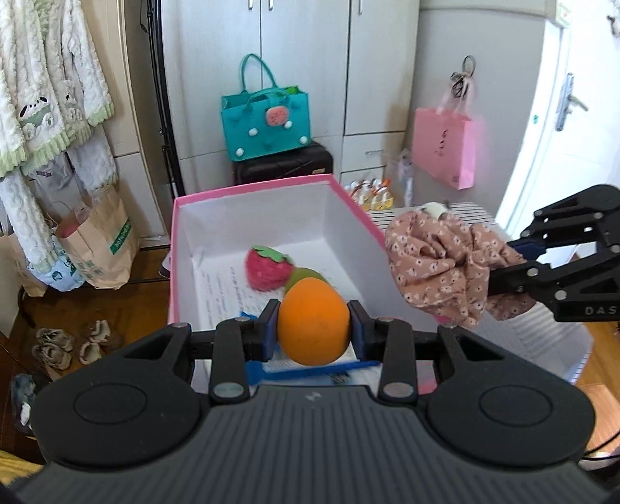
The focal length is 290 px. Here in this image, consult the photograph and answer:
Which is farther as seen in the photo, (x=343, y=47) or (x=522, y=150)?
(x=343, y=47)

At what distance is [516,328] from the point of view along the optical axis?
1.014 ft

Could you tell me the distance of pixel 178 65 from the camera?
0.79m

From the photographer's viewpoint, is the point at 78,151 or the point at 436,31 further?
the point at 436,31

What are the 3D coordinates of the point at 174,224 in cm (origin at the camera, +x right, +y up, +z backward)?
(-14.5, 1.6, -28.0)

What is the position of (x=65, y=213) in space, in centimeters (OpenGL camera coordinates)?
(-114.9, 12.3, -97.6)

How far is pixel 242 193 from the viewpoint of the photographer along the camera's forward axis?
1.130ft

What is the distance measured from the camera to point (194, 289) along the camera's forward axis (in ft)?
1.10

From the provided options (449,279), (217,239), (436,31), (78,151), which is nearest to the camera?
(449,279)

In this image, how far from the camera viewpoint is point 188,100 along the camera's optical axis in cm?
87.9

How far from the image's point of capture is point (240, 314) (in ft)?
1.06

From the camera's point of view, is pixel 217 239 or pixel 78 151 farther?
pixel 78 151

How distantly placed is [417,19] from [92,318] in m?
1.94

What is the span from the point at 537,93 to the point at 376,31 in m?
0.68

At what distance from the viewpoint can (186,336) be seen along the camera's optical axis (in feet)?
0.29

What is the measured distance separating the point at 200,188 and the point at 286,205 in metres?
0.87

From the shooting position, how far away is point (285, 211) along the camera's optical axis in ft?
1.25

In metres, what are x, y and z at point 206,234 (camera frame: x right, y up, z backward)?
(-0.137, 0.006, -0.359)

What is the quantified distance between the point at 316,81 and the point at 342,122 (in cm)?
22.2

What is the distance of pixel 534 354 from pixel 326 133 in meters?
1.10

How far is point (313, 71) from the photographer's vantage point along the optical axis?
977 millimetres

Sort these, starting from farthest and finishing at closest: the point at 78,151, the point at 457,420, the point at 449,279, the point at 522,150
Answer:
the point at 78,151
the point at 522,150
the point at 449,279
the point at 457,420

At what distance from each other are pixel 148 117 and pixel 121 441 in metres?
1.32
